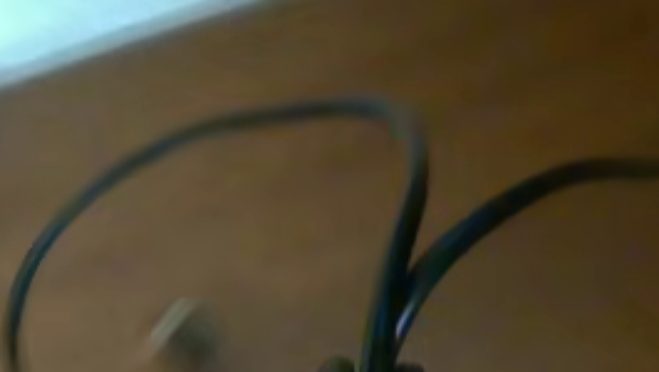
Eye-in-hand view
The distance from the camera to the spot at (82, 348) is 12.1 in.
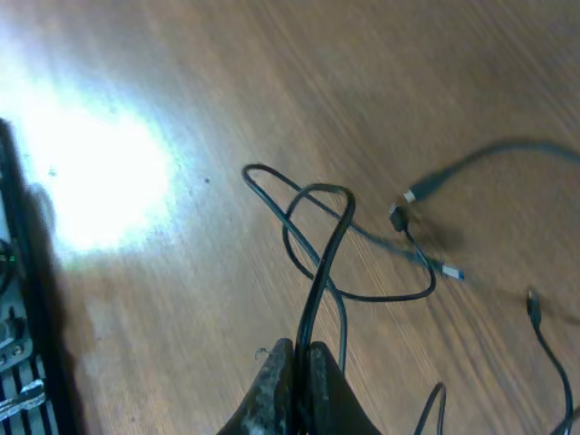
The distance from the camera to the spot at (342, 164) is 13.8 in.
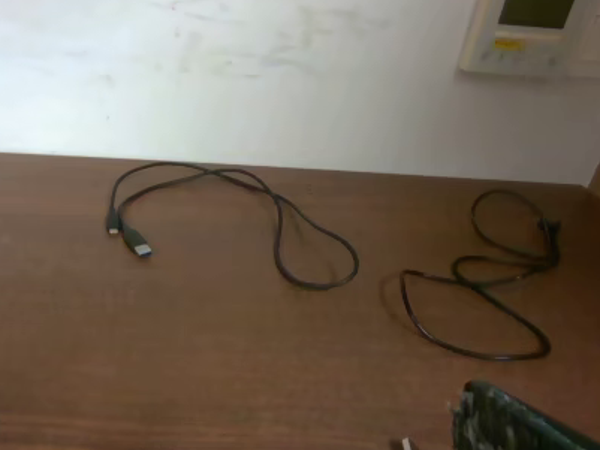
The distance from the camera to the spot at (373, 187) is 24.9 in.
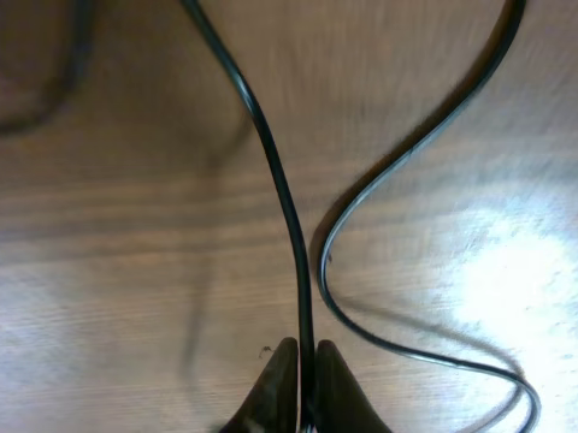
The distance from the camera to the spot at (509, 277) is 5.8 in.
